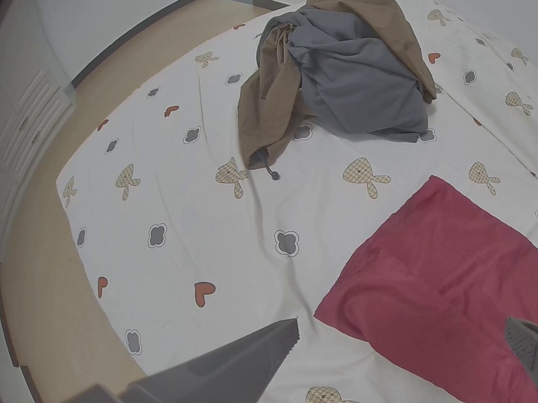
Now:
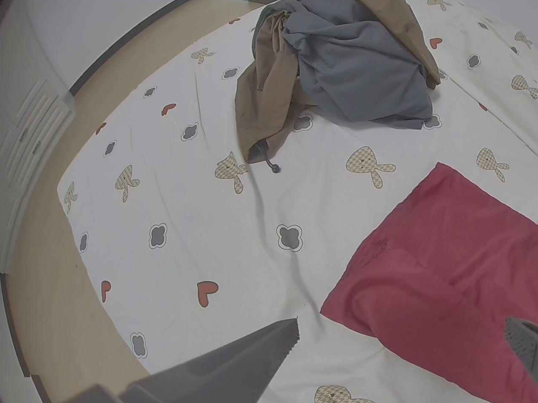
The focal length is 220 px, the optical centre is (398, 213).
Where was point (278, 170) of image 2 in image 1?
[277, 177]
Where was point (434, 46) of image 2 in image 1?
[432, 61]
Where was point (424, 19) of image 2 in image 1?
[424, 35]
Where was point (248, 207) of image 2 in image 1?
[247, 212]
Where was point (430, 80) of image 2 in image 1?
[426, 95]
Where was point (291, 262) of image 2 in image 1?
[288, 267]
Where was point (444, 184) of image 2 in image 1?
[436, 196]
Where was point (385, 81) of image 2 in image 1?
[383, 96]
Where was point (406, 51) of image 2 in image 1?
[404, 68]
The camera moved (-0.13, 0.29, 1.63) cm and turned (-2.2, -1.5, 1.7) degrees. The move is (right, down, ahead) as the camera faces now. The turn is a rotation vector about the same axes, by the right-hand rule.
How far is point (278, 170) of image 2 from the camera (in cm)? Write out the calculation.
Match in image 1: (277, 177)
Lens distortion: too large to triangulate
Depth by eye ≈ 34.4 cm
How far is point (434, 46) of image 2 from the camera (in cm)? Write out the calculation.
Match in image 1: (432, 61)
Lens distortion: too large to triangulate
Depth by eye ≈ 55.5 cm
